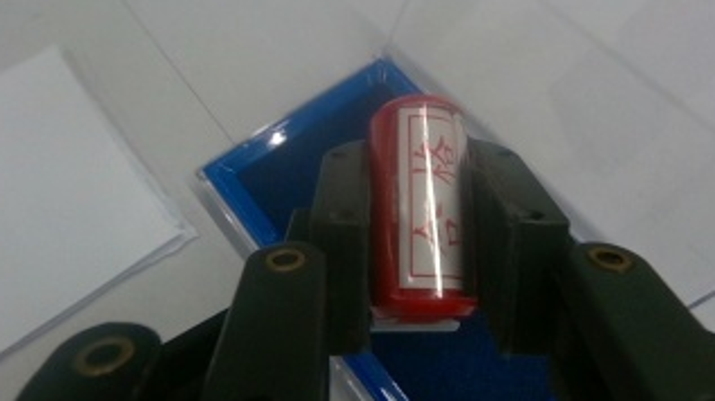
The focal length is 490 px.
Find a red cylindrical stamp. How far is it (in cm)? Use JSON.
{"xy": [422, 284], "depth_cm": 8.4}
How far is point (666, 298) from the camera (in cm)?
6.2
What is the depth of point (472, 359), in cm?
14.3
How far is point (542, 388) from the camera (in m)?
0.140
